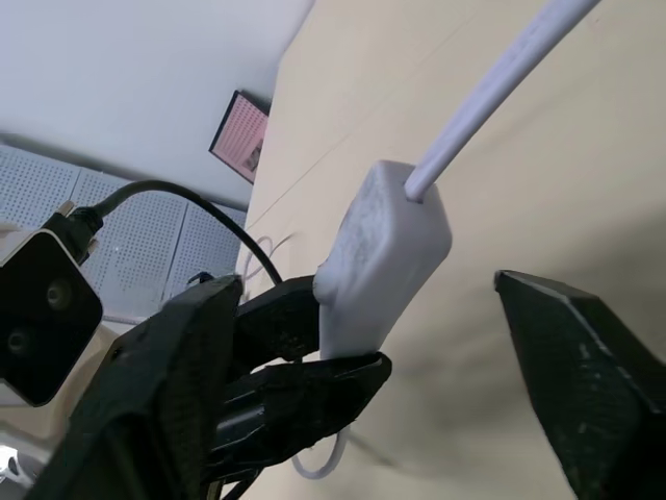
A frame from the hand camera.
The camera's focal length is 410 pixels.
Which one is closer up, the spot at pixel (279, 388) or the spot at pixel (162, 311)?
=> the spot at pixel (162, 311)
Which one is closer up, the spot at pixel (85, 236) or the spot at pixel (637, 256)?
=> the spot at pixel (637, 256)
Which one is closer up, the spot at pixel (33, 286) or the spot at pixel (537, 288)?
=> the spot at pixel (537, 288)
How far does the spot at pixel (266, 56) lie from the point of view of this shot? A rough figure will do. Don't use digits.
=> seventy-four centimetres
